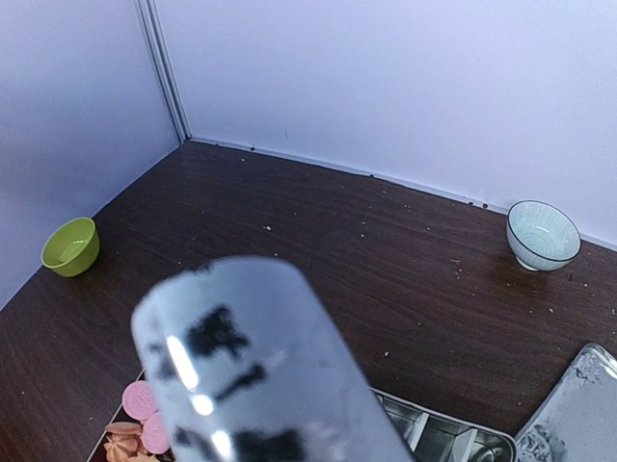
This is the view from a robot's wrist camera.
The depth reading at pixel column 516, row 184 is 17.7 in.
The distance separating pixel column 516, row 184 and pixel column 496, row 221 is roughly 2.8 in.
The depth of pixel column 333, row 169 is 22.8 in.
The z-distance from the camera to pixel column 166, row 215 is 20.9 in.
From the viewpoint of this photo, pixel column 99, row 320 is 14.9 in away.
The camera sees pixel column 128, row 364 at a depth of 13.0 in.
